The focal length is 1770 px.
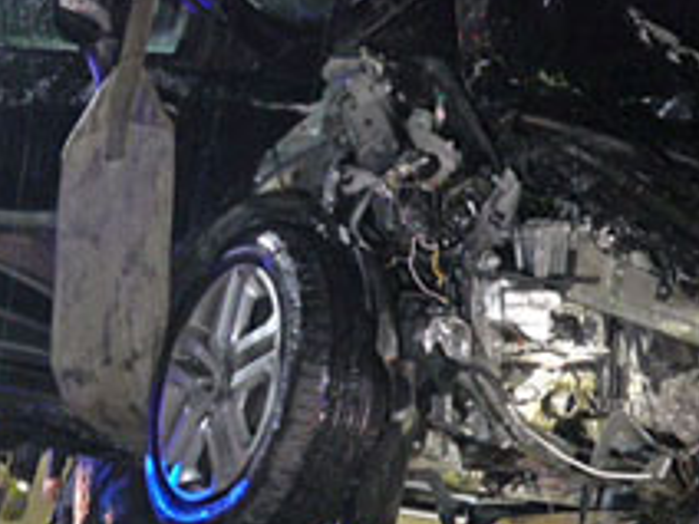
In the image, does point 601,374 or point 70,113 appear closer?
point 601,374

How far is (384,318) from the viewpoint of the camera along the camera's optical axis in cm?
466

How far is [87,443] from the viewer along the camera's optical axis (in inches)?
252

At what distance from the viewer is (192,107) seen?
205 inches

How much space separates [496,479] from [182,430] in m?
0.89

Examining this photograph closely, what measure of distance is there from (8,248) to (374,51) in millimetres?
1419

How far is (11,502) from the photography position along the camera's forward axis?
8.10m

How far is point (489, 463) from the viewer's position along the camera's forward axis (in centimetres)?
471

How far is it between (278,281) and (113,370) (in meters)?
0.65

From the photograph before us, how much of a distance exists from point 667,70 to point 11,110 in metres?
2.04

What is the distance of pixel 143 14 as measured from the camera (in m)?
4.73

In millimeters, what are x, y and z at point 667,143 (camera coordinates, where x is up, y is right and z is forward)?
(305, 821, 4666)

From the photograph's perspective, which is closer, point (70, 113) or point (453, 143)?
point (453, 143)

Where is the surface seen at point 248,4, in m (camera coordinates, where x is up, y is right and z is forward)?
(0.76, -0.30, 5.32)

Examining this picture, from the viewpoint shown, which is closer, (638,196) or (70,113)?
(638,196)

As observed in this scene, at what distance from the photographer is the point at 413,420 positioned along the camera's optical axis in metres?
4.63

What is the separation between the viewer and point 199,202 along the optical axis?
17.0 ft

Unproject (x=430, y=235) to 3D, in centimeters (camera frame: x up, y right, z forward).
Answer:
(7, 21, 461)

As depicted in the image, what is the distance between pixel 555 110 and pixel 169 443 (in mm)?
1425

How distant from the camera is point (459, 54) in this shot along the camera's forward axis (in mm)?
4647

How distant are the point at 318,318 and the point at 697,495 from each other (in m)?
1.09
